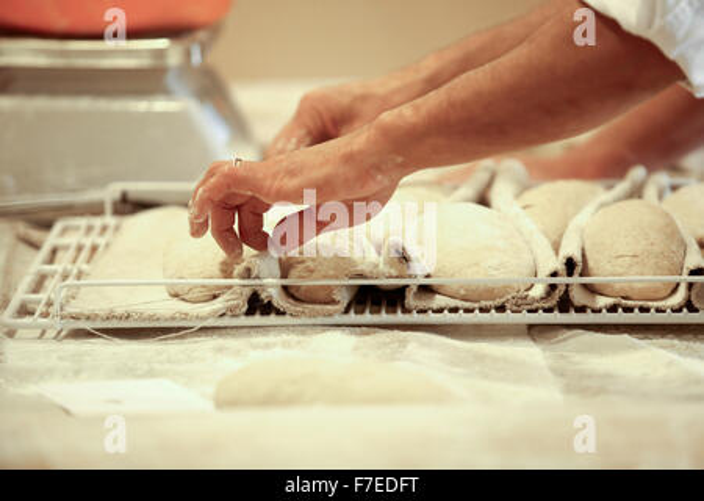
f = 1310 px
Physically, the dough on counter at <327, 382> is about 20.0 cm in length.
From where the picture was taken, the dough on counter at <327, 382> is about 111.0 cm away.
